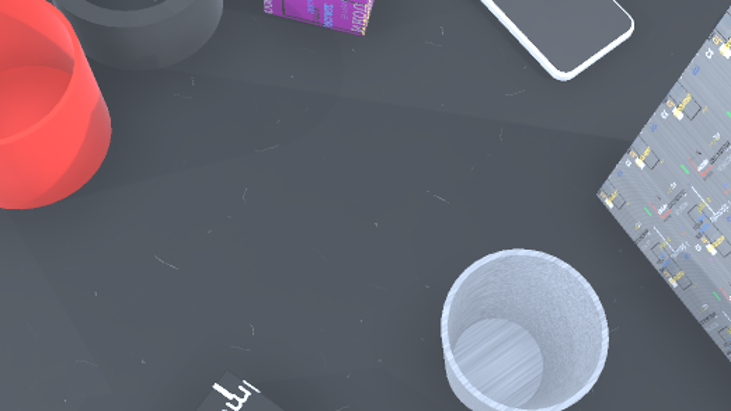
farther from camera (the spot at pixel <521, 255> vs the spot at pixel <187, 232>) - The spot at pixel <187, 232>
the spot at pixel <223, 378>-the spot at pixel <577, 268> closer to camera - The spot at pixel <223, 378>
direct distance the spot at pixel <712, 271>–the cup at pixel <522, 335> - 107 mm
3D distance between the spot at pixel <681, 166> and the spot at pixel <223, 378> - 246 mm
closest between the spot at pixel <89, 162> and the spot at pixel <681, 166> - The spot at pixel <681, 166>
